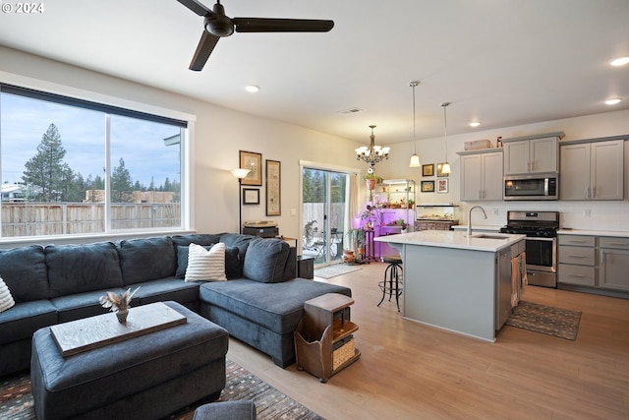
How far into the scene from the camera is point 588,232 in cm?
463

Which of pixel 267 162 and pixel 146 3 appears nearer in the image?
pixel 146 3

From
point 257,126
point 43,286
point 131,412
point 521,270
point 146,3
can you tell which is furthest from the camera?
point 257,126

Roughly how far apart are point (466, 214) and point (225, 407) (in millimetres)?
6217

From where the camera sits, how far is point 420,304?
3.45m

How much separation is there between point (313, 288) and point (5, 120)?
3456 mm

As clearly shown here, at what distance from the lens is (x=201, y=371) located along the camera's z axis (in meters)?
2.01

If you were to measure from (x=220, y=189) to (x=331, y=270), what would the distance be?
2778mm

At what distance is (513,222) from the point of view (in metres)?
5.61

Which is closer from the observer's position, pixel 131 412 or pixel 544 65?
pixel 131 412

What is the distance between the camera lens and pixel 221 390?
83.5 inches

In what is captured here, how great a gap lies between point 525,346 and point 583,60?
2921mm

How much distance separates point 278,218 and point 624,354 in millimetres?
4481

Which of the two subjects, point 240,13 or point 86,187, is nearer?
point 240,13

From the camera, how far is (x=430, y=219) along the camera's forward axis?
648cm

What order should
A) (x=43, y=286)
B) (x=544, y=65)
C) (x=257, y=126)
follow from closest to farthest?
(x=43, y=286) < (x=544, y=65) < (x=257, y=126)

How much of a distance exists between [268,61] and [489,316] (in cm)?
338

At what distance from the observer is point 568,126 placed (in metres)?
5.18

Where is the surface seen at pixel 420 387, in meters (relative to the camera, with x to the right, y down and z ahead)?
(0.78, 1.31, 2.25)

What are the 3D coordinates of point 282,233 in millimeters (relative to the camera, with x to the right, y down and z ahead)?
(-577, 426, 5477)

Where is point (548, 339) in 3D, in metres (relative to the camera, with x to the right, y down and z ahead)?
(2.33, 1.29, 3.01)

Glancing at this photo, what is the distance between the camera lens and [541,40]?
2.72 m

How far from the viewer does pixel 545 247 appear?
490 centimetres
